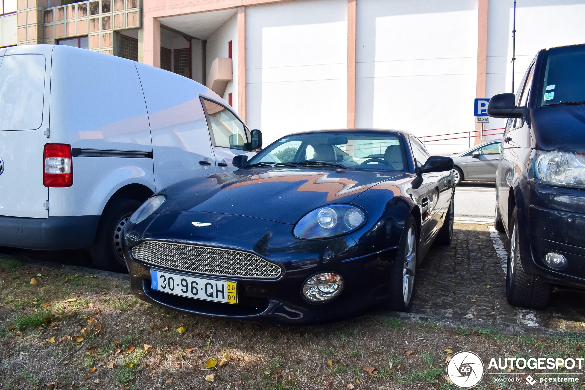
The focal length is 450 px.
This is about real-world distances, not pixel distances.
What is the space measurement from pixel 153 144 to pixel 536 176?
3.20 meters

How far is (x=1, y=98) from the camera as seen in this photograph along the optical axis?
3572 mm

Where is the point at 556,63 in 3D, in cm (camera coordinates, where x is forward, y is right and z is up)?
(342, 199, 100)

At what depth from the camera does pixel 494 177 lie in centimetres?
1259

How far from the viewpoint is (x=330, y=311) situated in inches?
97.4

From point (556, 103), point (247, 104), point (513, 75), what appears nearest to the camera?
point (556, 103)

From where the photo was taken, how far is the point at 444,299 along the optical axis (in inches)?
136

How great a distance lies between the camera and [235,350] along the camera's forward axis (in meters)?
2.53

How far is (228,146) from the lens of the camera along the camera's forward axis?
5.65 metres

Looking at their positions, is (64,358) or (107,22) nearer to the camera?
(64,358)

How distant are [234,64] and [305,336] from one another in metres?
22.5

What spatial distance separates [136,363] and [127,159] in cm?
206

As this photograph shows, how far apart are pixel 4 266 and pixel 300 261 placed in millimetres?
3055

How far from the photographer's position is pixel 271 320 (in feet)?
8.02

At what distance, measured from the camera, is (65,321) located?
2.90 meters

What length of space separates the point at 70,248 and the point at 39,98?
1154 millimetres

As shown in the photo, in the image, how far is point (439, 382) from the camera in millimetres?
2188

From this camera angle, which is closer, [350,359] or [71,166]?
[350,359]

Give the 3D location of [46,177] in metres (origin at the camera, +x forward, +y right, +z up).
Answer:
(3.38, -1.83, 0.13)

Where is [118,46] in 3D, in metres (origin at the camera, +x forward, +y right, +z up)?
(25.44, -9.78, 8.36)

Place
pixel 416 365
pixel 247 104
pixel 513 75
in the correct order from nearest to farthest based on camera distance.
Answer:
pixel 416 365 → pixel 513 75 → pixel 247 104

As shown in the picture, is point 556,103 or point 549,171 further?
point 556,103

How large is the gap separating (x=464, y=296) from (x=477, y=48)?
1852 cm
